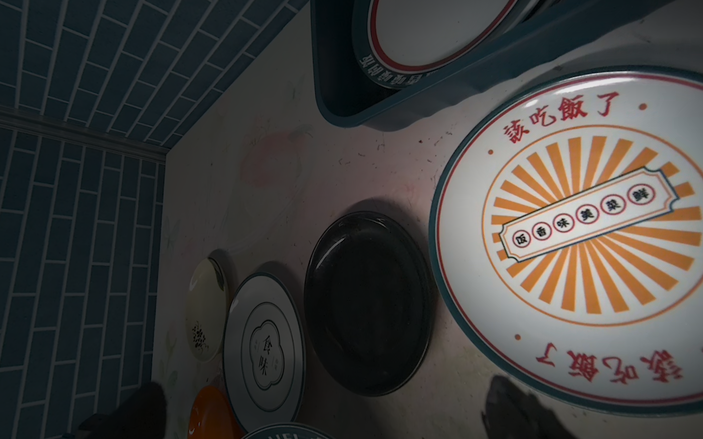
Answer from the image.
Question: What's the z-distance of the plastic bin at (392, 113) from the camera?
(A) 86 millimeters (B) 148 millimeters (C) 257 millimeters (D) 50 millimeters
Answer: (C) 257 millimeters

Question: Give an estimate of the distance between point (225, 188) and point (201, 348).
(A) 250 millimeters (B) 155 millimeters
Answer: (A) 250 millimeters

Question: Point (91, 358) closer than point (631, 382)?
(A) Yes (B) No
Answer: (B) No

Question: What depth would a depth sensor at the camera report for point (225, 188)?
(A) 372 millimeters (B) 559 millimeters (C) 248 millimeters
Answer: (B) 559 millimeters

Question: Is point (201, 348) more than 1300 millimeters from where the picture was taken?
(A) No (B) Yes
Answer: (A) No

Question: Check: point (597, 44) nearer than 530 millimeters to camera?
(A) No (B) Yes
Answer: (B) Yes

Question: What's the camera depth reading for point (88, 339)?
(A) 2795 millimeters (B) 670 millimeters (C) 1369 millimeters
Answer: (B) 670 millimeters

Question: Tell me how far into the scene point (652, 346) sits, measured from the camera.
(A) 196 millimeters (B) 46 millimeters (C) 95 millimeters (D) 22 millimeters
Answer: (A) 196 millimeters

